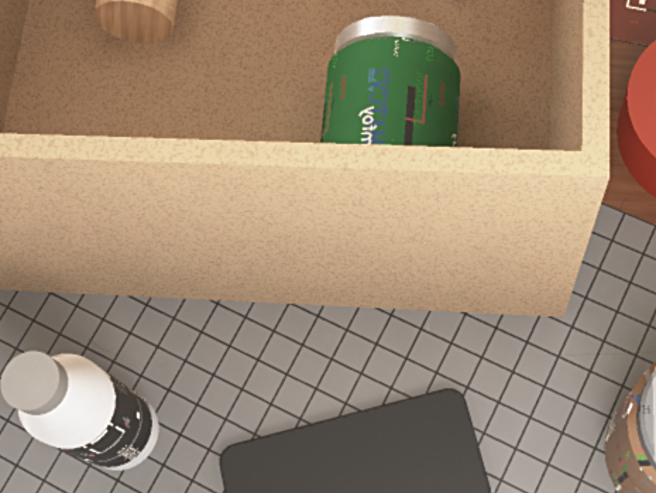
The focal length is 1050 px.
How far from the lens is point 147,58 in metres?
0.748

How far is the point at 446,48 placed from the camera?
65.1 centimetres

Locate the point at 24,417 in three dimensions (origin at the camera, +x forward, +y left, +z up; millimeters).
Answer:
(550, 157, -89)

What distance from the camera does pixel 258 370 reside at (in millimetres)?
665

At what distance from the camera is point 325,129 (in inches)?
25.31

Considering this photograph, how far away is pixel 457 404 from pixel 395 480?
0.059 m

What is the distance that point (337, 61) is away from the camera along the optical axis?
2.130ft

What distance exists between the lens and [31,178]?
509 millimetres

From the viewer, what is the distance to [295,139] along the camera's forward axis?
2.339 feet

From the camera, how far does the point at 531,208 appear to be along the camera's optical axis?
0.488 meters

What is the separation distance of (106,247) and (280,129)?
0.170m

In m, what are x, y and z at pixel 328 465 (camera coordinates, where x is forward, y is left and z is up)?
(0.631, 0.000, -0.132)

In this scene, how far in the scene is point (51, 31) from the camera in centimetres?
76.5

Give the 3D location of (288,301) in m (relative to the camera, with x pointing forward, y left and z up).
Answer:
(0.672, 0.025, -0.035)
